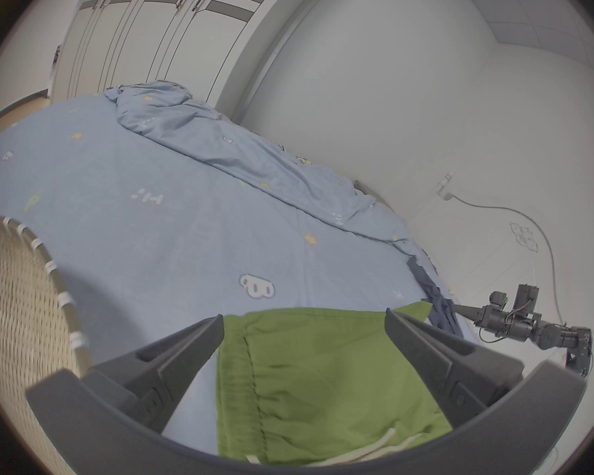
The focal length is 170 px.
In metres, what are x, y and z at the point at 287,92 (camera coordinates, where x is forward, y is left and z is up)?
(1.060, 0.078, 1.072)

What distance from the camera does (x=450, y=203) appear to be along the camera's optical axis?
95.8cm

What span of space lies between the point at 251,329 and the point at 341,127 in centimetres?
152.8

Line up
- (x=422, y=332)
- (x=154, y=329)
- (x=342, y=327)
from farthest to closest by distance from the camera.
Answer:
(x=342, y=327) > (x=154, y=329) > (x=422, y=332)

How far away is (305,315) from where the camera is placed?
235mm

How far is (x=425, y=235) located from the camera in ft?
3.574

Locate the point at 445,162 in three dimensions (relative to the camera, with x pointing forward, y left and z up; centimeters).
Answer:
(106.4, -120.3, 60.0)

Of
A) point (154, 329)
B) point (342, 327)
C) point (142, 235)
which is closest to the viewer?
point (154, 329)

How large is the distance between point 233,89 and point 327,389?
4.215 ft

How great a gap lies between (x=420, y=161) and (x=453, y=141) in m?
0.351

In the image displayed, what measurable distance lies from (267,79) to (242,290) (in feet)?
4.715

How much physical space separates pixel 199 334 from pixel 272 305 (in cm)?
17.2

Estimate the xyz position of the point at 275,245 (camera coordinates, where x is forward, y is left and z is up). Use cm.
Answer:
(32.2, 3.9, -1.4)

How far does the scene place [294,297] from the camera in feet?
0.854

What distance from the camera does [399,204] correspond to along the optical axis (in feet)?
4.624

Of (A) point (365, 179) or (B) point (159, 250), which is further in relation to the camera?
(A) point (365, 179)

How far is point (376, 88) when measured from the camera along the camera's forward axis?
103.0cm

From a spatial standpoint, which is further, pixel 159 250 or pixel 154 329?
pixel 159 250

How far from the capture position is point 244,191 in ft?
1.274

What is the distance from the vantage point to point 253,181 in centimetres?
43.2

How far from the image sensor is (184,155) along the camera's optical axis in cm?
35.6

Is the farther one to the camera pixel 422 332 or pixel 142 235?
pixel 142 235

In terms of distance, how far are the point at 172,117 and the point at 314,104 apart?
3.720ft
